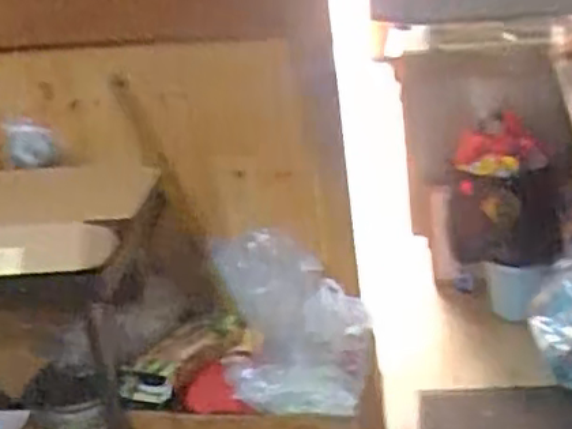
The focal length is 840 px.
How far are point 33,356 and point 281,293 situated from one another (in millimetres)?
567

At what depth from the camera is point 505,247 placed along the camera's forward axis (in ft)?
8.15

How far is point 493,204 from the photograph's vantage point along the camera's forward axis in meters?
2.43

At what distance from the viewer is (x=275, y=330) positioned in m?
1.62

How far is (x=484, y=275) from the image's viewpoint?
8.135 feet

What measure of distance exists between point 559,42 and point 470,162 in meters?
0.43

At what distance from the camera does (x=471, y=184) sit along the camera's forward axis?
2438 mm

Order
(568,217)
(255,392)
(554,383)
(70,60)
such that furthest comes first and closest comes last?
1. (568,217)
2. (554,383)
3. (70,60)
4. (255,392)

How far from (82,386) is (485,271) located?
50.69 inches

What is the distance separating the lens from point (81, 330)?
1.62m

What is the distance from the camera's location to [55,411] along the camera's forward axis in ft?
5.62

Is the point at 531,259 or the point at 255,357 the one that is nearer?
the point at 255,357

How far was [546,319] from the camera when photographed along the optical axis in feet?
6.36

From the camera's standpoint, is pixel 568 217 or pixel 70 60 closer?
pixel 70 60

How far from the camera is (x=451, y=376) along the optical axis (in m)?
2.56

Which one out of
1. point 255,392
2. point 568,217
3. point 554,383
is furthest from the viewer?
point 568,217

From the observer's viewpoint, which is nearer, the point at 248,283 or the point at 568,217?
the point at 248,283

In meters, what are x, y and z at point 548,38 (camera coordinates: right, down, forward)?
(0.760, -0.510, 2.412)

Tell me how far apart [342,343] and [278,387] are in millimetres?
163

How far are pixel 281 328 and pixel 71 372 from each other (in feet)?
1.37

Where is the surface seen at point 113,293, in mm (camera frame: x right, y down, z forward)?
(-327, 152, 1639)

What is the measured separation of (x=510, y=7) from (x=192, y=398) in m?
1.44

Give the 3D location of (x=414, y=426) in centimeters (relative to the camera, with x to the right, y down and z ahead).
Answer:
(34.0, 56.3, 219.5)
